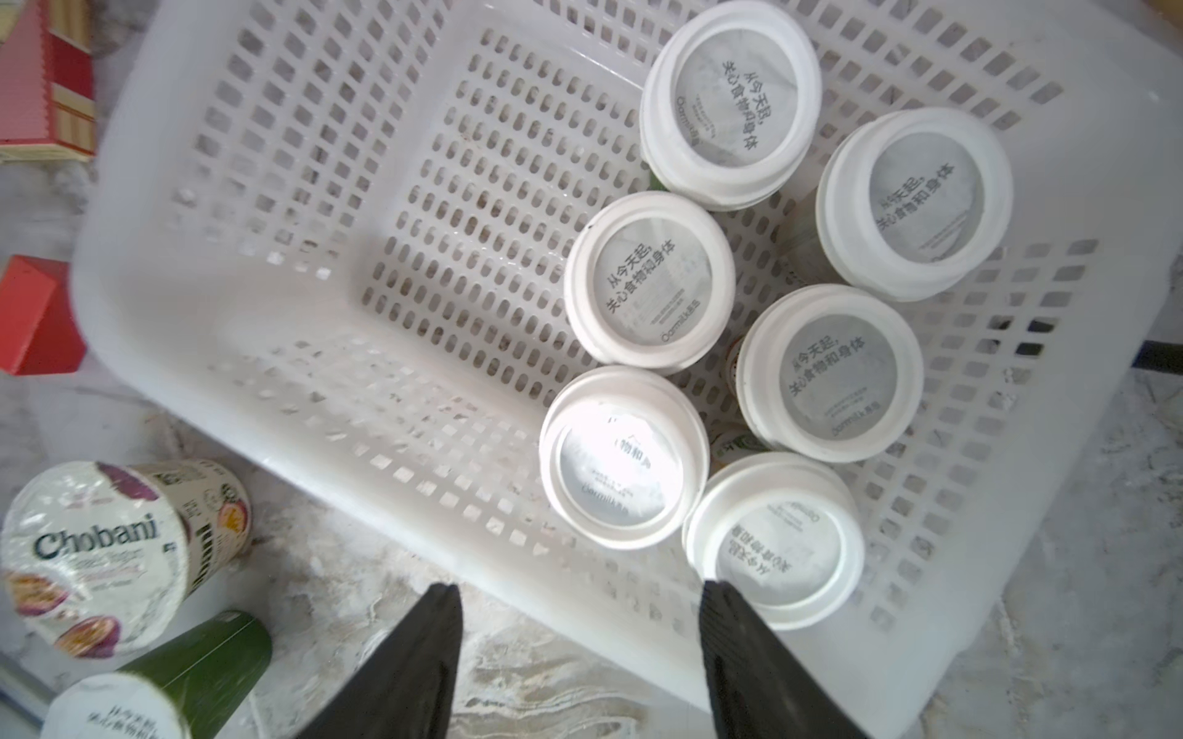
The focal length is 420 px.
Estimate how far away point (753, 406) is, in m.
0.172
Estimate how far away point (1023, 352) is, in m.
0.161
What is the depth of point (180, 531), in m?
0.204
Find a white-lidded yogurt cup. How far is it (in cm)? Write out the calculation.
Location: (621, 448)
Edges: (575, 528), (669, 382)
Span in the image = sqrt((669 - 575)**2 + (528 - 382)**2) = 174 px
Physical span ~ 6.9 cm
Depth = focal length * physical span / span in the image = 420 * 6.9 / 174 = 16.7 cm
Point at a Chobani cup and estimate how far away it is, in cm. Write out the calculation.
Location: (117, 540)
Edges: (124, 466), (127, 650)
Span in the image = sqrt((127 - 124)**2 + (650 - 466)**2) = 184 px
Physical span ~ 8.7 cm
Depth = focal length * physical span / span in the image = 420 * 8.7 / 184 = 19.9 cm
